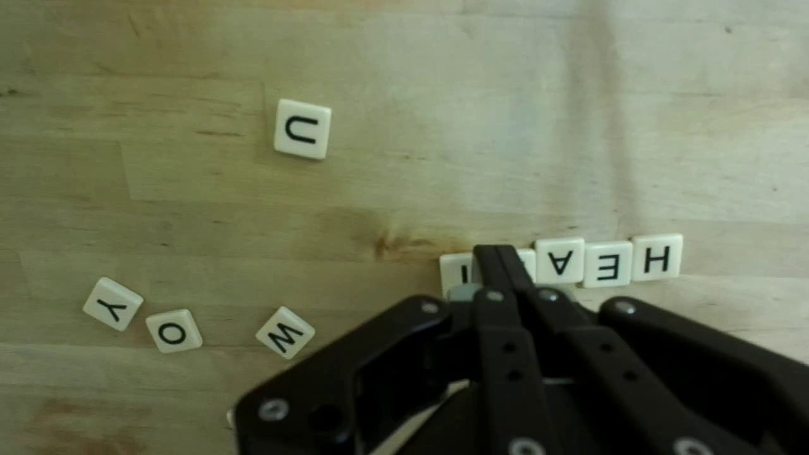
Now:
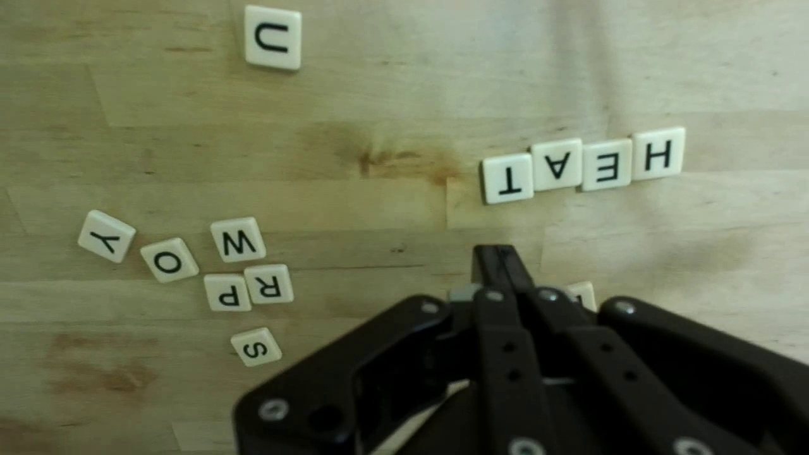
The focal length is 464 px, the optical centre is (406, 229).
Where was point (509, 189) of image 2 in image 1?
hidden
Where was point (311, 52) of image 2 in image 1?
[337, 144]
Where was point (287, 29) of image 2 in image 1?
[316, 123]
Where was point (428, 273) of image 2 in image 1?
hidden
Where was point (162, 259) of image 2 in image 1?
[166, 329]
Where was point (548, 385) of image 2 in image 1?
on the gripper
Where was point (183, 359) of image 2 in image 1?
[174, 431]
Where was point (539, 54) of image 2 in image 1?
[554, 158]
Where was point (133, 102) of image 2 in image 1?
[157, 178]
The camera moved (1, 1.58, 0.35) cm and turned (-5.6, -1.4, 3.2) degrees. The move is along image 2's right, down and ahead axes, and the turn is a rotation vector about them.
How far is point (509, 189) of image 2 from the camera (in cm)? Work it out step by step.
Same point in image 1: hidden, so can't triangulate
Depth by eye ~ 18.3 cm
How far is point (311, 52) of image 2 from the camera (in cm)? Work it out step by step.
Same point in image 1: (337, 144)
Lens distortion: small
With the camera's turn undone = (337, 144) rotated by (5.6, 1.4, -3.2) degrees = (341, 100)
Disparity in y = 100 - 52 = 48 px
Pixels from centre = 100 - 229 = -129 px
Depth = (focal length * move down - pixels from centre * move ahead) / disparity = (464 * 1.58 - (-129) * 0.35) / 48 = (733.12 - (-45.15)) / 48 = 778.27 / 48 = 16.2 cm
